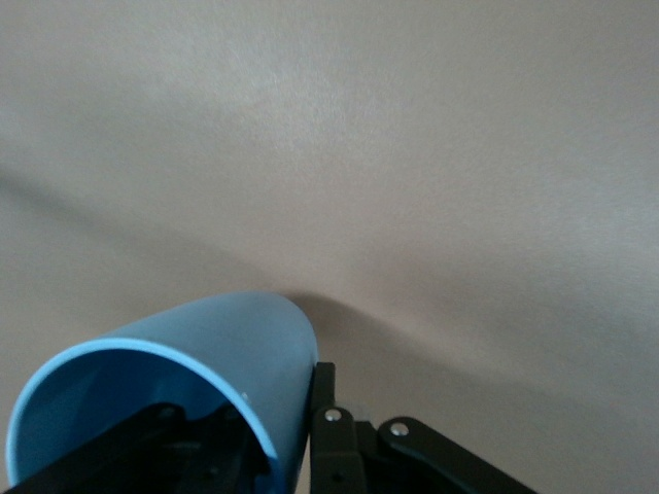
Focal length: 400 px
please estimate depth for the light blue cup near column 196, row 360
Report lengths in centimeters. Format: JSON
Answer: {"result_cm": 9.6}
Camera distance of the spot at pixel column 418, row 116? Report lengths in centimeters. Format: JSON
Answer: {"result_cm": 19.7}
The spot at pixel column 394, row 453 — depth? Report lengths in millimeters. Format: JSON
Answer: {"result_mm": 105}
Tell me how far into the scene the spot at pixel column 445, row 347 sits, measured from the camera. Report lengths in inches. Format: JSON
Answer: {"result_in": 8.4}
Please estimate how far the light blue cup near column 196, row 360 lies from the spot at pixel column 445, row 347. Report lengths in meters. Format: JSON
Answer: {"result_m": 0.152}
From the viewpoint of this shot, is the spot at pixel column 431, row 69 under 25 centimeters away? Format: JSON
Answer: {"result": true}
